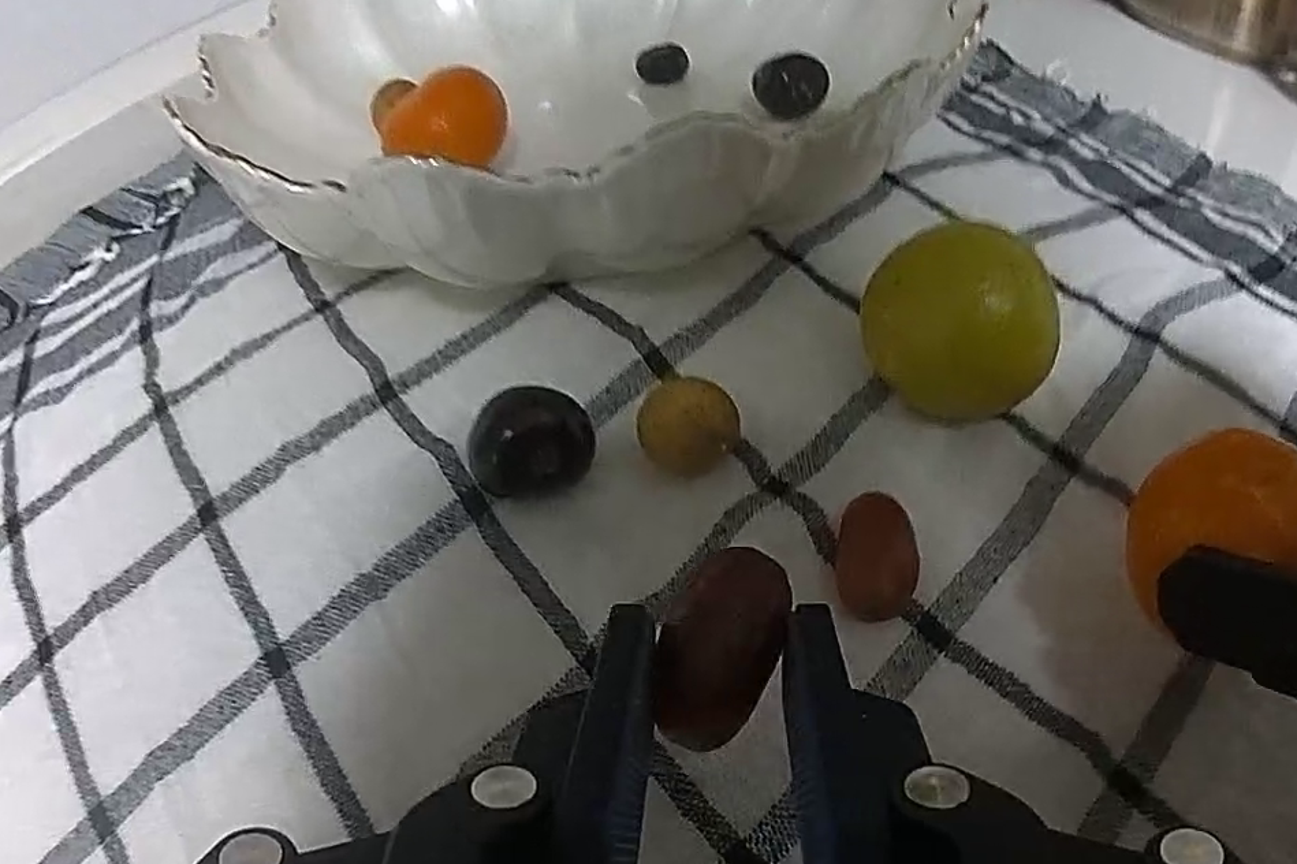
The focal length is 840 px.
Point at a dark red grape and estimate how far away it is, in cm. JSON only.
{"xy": [722, 645], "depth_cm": 11.6}
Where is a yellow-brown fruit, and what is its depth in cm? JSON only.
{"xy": [688, 424], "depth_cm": 18.8}
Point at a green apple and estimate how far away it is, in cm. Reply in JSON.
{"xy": [957, 321], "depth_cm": 18.1}
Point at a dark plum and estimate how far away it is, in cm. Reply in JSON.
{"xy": [530, 440], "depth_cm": 18.2}
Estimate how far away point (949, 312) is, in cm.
18.2
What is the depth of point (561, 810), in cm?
7.3
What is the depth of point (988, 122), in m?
0.321
